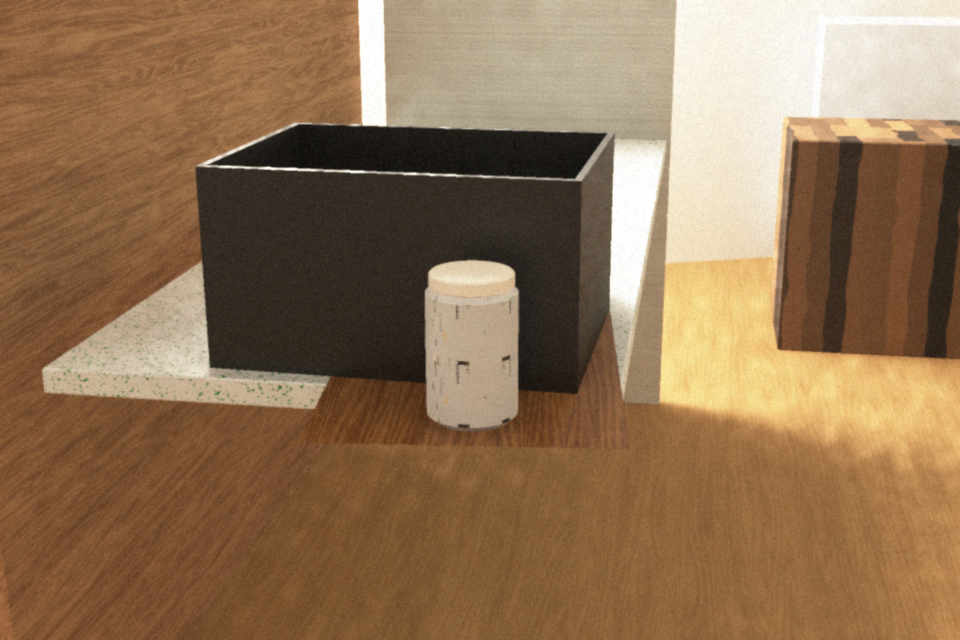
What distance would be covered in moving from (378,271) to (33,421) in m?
0.499

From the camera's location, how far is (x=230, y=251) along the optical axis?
1.314m

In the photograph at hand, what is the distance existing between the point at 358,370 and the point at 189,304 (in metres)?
0.362

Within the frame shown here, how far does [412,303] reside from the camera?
4.229 feet

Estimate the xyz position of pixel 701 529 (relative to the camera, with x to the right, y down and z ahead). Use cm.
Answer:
(41.3, 39.0, 234.4)

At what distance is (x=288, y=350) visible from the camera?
133.4 cm

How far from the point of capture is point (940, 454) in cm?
266.9

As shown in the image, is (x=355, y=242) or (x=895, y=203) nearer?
(x=355, y=242)

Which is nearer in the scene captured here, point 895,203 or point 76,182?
point 76,182

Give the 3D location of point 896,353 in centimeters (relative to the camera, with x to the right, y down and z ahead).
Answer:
(108.2, 8.7, 326.7)

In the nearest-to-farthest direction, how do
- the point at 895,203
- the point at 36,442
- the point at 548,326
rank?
the point at 548,326, the point at 36,442, the point at 895,203

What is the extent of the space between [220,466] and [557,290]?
1.026 meters

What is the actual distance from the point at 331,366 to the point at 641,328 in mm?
1662

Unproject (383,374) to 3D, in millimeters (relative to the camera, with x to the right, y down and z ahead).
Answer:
(-101, 57, 1320)

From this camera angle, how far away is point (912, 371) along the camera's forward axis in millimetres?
3161

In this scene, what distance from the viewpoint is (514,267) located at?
4.117 ft

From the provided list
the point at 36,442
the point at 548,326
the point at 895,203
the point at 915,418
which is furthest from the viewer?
the point at 895,203

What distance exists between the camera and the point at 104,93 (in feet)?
5.331

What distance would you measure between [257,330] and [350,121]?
152.2 cm

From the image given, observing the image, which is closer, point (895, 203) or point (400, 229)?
point (400, 229)

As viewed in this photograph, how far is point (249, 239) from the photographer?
4.284 ft

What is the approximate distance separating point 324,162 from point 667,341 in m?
1.966

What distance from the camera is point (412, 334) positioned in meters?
1.299
